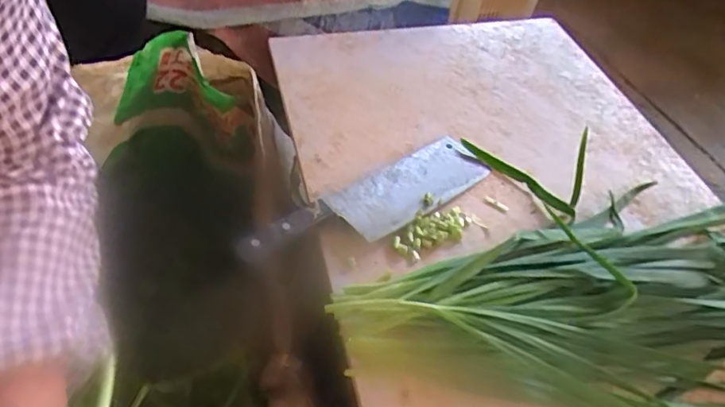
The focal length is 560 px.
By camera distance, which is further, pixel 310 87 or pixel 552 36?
pixel 552 36

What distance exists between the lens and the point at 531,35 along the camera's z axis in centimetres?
75.8

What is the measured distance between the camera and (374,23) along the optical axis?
80.8cm

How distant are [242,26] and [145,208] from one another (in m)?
0.271

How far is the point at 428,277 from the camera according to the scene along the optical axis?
448 mm

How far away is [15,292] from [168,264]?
414 mm

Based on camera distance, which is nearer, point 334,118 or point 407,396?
point 407,396

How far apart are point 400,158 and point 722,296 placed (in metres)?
0.302

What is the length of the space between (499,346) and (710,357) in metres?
0.171

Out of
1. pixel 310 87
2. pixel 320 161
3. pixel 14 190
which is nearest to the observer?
pixel 14 190

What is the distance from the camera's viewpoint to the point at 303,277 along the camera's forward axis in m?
0.568

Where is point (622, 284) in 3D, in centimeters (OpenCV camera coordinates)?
(20.7, 6.5, 44.6)

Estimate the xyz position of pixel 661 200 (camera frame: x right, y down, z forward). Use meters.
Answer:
(0.300, -0.003, 0.564)

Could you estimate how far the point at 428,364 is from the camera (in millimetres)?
410

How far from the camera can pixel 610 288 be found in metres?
0.446

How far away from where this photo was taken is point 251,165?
2.345 feet

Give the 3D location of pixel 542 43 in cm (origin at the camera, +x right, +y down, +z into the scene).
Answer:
(23.7, -21.1, 73.9)

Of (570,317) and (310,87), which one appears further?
(310,87)

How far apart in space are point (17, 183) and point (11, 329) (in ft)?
0.318

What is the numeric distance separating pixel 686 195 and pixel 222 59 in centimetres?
53.8

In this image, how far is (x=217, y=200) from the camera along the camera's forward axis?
2.397 ft

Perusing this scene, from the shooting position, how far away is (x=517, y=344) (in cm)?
41.0

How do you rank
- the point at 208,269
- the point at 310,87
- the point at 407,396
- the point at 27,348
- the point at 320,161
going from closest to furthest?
1. the point at 27,348
2. the point at 407,396
3. the point at 320,161
4. the point at 310,87
5. the point at 208,269
